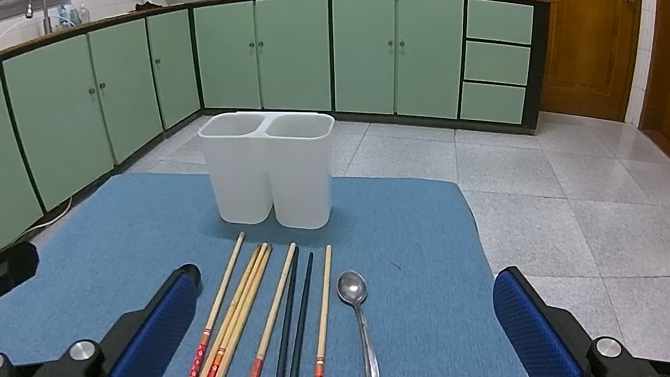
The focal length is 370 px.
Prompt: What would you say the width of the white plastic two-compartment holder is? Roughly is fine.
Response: 6 inches

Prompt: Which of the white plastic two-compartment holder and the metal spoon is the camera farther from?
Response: The white plastic two-compartment holder

